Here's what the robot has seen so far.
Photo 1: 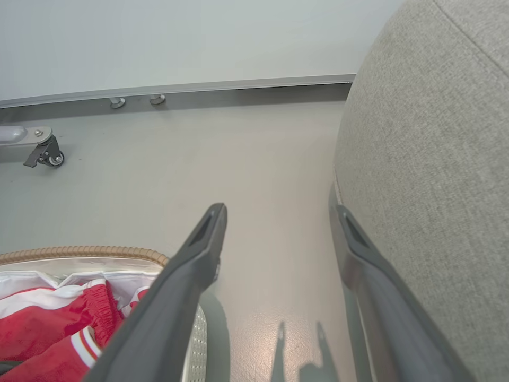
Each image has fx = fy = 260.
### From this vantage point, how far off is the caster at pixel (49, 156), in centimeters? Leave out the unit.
54.9

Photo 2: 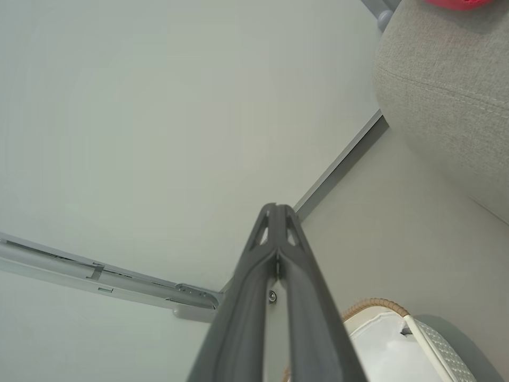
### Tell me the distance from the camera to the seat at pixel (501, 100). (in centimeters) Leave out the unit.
16.8

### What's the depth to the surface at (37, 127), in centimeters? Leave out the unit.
56.8

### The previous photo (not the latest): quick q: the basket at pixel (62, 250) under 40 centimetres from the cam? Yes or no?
Yes

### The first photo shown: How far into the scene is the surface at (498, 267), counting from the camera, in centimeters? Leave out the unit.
10.2

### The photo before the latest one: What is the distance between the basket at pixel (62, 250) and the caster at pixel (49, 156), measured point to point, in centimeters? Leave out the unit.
36.0

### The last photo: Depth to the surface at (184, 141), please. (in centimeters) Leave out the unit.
63.5

